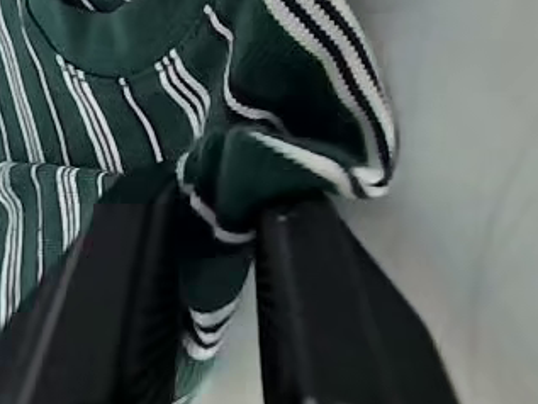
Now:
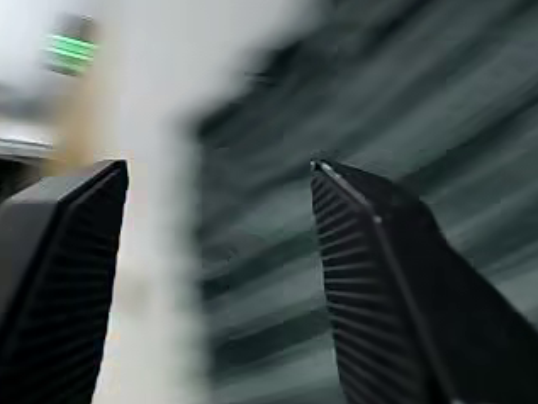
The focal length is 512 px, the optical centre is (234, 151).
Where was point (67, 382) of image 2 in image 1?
on the gripper
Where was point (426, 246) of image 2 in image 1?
on the gripper
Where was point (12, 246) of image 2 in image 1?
on the gripper
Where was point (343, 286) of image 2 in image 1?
on the gripper
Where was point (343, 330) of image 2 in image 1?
on the gripper
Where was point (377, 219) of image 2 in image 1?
on the gripper
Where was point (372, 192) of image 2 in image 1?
on the gripper
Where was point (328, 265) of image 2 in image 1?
on the gripper
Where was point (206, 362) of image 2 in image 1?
out of view
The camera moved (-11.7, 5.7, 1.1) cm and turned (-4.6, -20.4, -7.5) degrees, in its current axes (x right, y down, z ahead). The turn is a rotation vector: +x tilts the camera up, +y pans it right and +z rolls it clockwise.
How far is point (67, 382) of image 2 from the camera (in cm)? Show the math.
Same point in image 1: it moves with the camera, so can't triangulate
Depth ≈ 6.6 cm
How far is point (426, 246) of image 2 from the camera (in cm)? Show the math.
Same point in image 1: it moves with the camera, so can't triangulate
Depth ≈ 6.6 cm
